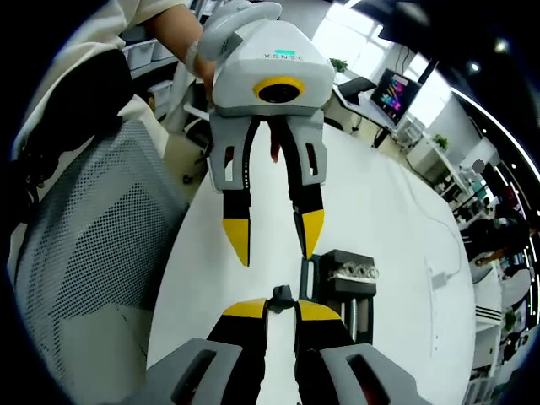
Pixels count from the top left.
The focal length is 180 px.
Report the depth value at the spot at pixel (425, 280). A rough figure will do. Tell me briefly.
The distance from the camera to the spot at pixel (425, 280) is 32 cm.
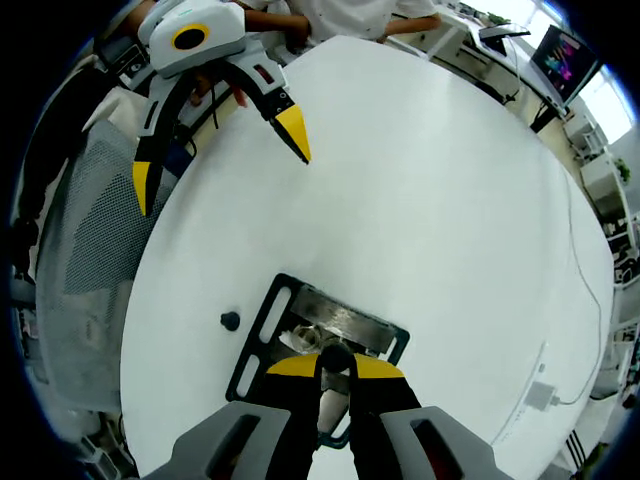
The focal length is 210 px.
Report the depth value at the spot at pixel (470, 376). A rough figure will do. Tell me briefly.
The distance from the camera to the spot at pixel (470, 376) is 17 cm.
